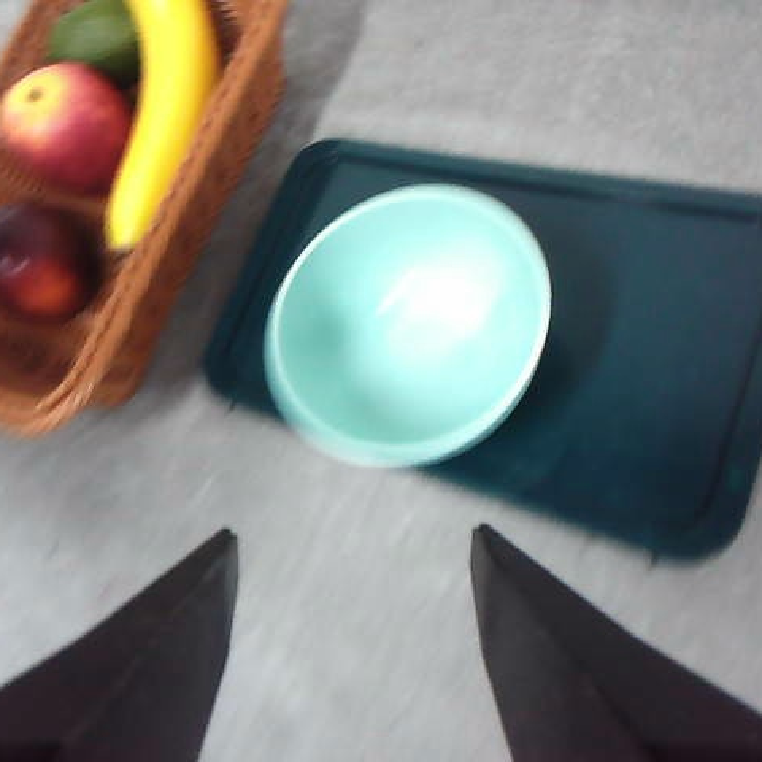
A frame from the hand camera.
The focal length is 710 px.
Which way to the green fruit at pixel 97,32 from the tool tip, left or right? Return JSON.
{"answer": "left"}
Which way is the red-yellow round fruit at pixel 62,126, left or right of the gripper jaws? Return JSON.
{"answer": "left"}
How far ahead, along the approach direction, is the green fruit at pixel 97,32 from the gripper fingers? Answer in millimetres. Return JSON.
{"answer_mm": 389}
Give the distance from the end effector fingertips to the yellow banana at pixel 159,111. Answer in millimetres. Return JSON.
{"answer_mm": 336}
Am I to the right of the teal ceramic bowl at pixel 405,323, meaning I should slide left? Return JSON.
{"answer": false}
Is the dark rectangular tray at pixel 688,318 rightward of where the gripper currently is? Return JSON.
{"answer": true}
